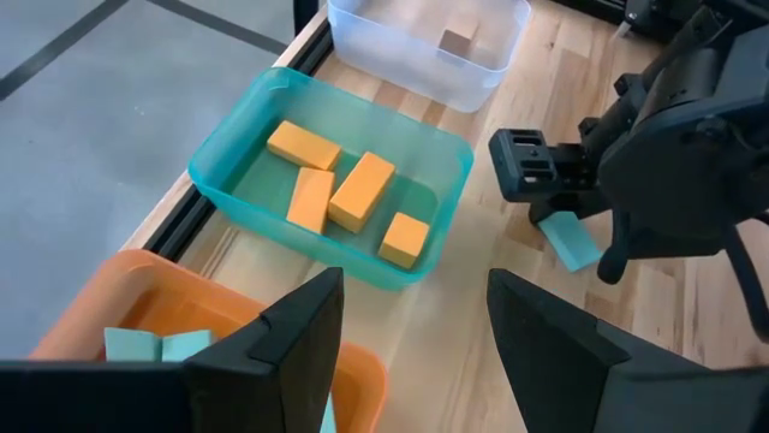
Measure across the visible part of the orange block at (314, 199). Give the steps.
Physical span ≈ 2.9 cm
Endpoints: (294, 194), (327, 203)
Span in pixels = √((327 - 294)² + (203 - 194)²) = 34 px
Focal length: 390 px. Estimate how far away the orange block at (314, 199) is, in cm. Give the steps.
Distance = focal length × physical span / span in pixels = 390 × 2.9 / 34 = 33.3 cm
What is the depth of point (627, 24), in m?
0.500
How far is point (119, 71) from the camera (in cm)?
145.7
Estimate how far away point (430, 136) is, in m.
0.315
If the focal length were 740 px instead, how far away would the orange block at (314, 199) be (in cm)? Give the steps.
Distance = focal length × physical span / span in pixels = 740 × 2.9 / 34 = 63.1 cm
